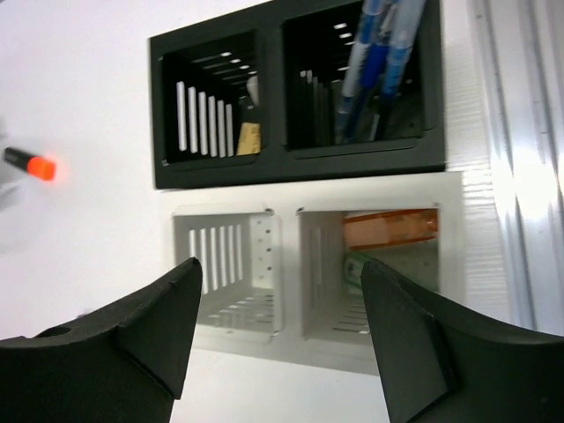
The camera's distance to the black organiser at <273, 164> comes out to 20.3 centimetres.
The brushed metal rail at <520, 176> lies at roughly 27.9 centimetres from the camera.
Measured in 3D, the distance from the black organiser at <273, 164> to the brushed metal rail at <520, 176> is 21.1 centimetres.
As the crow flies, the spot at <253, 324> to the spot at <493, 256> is 19.9 centimetres.
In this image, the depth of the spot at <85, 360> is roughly 6.2 centimetres.
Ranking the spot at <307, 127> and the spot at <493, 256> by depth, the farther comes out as the spot at <493, 256>.
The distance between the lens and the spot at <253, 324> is 22.7 centimetres.
